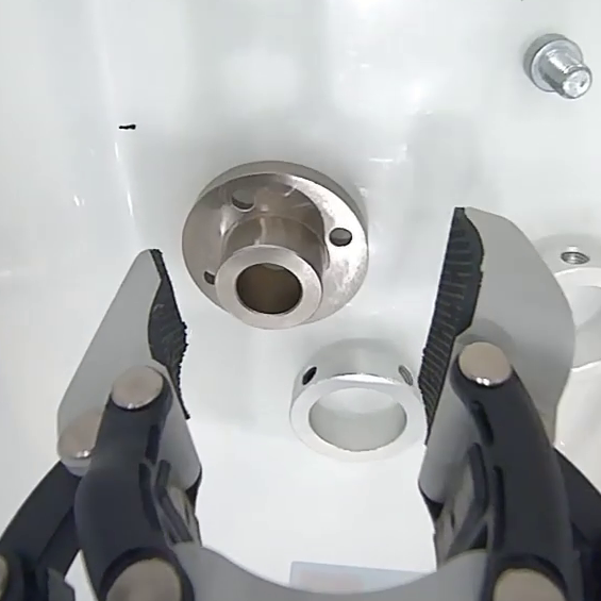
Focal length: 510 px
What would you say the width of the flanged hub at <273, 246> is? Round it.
5 cm
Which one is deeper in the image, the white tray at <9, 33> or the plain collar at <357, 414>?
The plain collar
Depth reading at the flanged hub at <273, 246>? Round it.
14 cm
